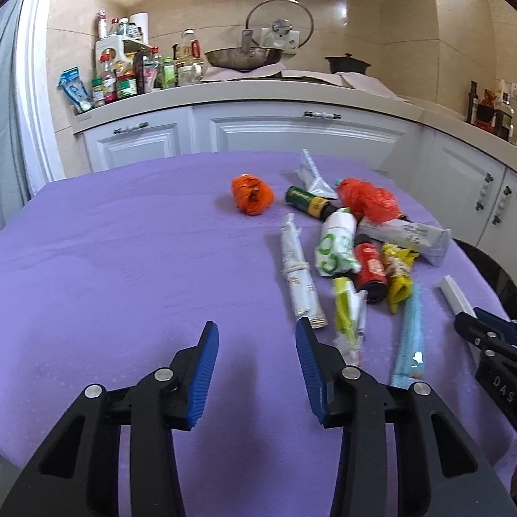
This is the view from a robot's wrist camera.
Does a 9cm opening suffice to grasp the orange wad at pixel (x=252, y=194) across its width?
yes
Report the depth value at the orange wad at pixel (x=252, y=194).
~26.1cm
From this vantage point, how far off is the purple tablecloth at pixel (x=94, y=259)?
~21.3cm
